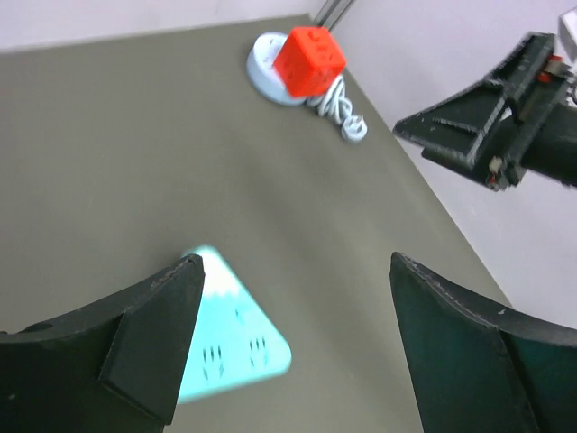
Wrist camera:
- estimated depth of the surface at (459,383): 8.5 cm
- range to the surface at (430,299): 10.3 cm
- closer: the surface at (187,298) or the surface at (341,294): the surface at (187,298)
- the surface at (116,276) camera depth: 30.1 cm
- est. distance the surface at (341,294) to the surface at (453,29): 43.0 cm
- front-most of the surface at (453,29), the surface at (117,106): the surface at (117,106)
